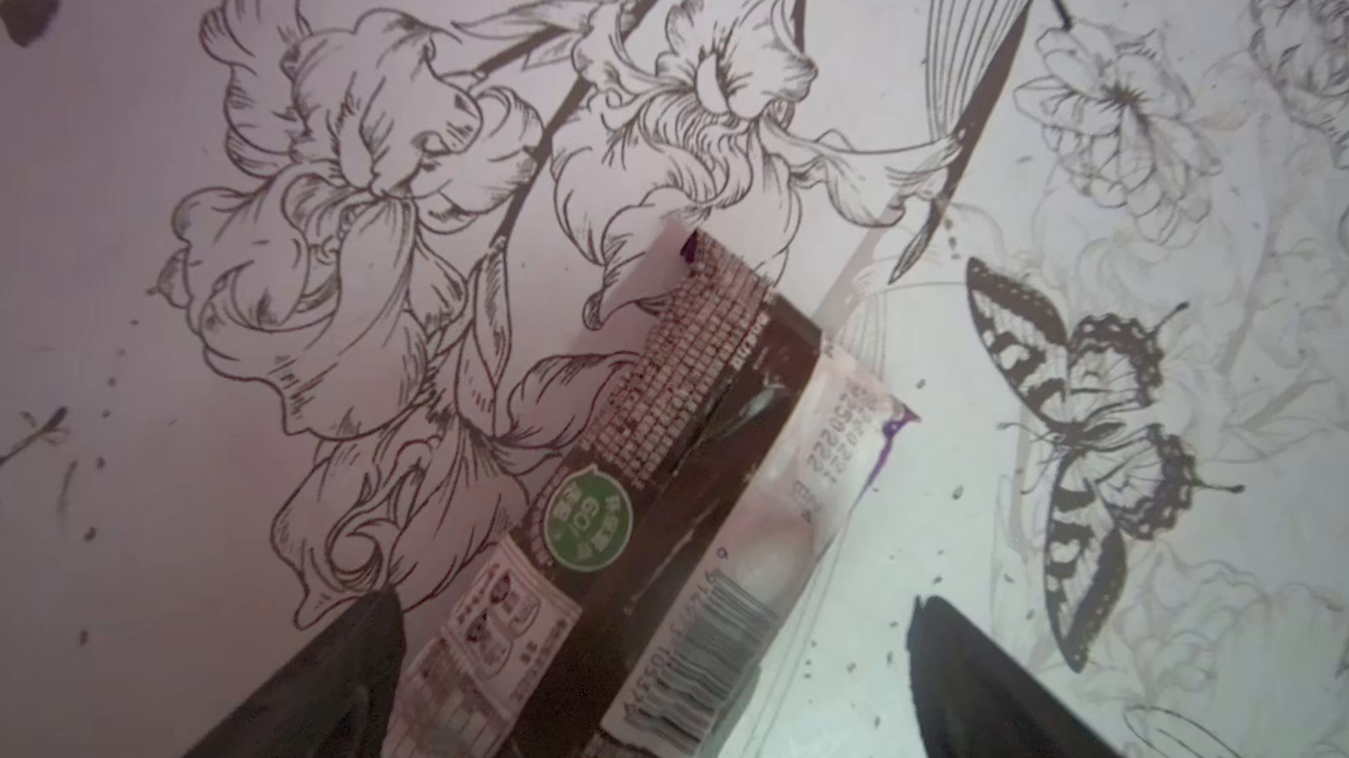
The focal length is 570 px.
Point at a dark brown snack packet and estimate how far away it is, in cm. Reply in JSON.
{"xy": [585, 666], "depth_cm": 9.9}
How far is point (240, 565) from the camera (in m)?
0.11
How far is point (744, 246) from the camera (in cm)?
13.5
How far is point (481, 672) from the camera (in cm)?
9.9
